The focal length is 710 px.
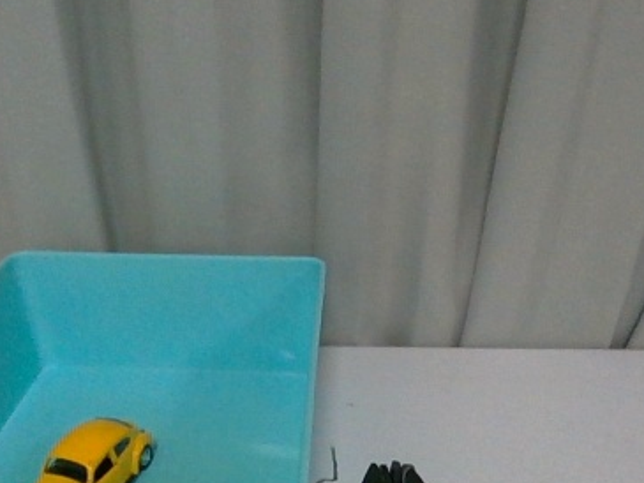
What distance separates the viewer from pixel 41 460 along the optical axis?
46.5 centimetres

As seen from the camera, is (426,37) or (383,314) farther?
(383,314)

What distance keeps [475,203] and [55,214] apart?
325 millimetres

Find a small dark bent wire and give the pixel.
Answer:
(327,480)

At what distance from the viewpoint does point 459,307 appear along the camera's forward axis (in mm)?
597

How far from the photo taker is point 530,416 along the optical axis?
52.4 cm

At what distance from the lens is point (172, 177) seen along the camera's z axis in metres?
0.531

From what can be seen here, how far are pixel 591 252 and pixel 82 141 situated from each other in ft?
1.302

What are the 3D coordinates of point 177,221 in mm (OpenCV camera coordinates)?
(-112, -15, 548)

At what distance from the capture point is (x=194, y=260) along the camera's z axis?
52.8 cm

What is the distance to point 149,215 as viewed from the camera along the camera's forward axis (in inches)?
21.82

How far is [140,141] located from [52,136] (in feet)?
0.205

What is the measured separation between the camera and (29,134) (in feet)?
1.699

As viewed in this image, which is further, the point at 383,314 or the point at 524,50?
the point at 383,314

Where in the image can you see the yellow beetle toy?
[82,482]

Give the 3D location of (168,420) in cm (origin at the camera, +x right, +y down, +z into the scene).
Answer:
(-11.3, 13.2, 50.7)

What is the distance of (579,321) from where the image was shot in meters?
0.595

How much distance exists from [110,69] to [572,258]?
377 mm
